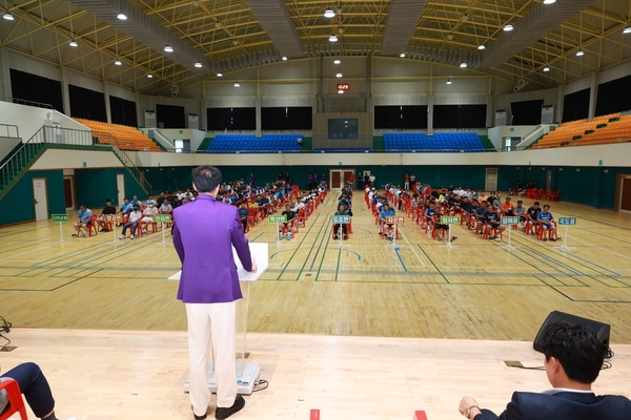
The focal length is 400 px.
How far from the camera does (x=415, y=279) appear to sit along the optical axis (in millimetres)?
9172

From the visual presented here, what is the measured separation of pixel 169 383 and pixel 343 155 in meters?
31.0

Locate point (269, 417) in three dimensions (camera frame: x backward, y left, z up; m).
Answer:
(-3.29, 0.38, -1.71)

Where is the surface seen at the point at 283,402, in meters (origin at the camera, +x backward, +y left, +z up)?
(-3.52, 0.28, -1.70)

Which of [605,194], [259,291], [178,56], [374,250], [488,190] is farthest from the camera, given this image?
[488,190]

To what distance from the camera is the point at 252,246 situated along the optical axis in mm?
3744

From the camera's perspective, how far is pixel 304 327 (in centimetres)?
625

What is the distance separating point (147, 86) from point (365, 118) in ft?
66.1

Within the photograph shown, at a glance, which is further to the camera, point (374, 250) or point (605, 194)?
point (605, 194)

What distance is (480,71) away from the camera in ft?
121

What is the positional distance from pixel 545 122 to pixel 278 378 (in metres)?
36.7

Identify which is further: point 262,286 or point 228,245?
point 262,286

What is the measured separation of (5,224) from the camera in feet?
56.9

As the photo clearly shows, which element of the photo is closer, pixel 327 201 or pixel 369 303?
pixel 369 303

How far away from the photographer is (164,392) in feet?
12.2

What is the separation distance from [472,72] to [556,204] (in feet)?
55.3

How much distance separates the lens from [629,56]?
24.1 meters

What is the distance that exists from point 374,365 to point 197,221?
2.52 meters

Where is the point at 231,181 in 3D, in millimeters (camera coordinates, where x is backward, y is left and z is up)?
(-38281, 8019, 2774)

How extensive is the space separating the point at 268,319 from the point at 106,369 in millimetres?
2799

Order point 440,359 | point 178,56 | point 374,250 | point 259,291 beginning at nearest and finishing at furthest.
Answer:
point 440,359, point 259,291, point 374,250, point 178,56

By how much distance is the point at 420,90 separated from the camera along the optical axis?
3775 centimetres

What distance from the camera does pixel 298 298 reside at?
7.77 meters
